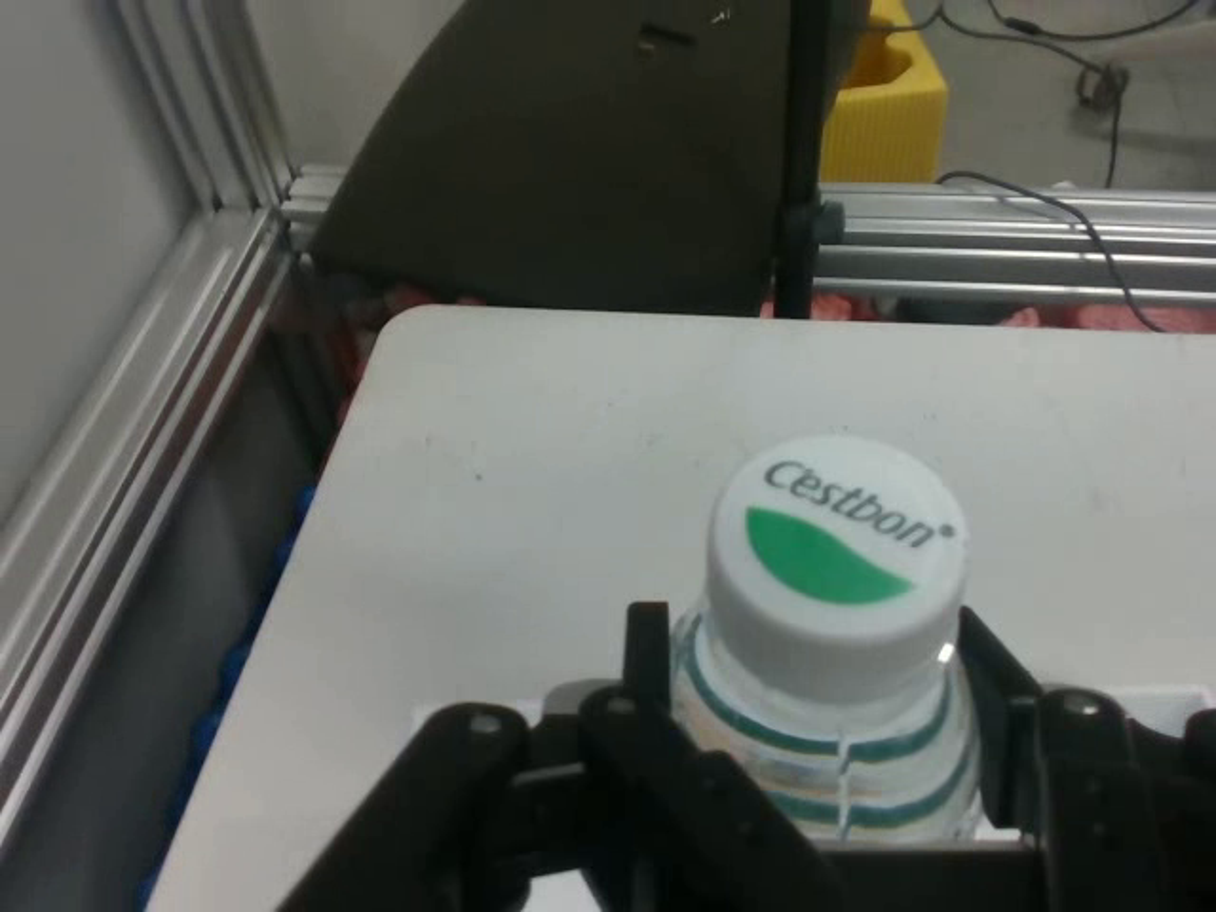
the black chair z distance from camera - 79.3 cm
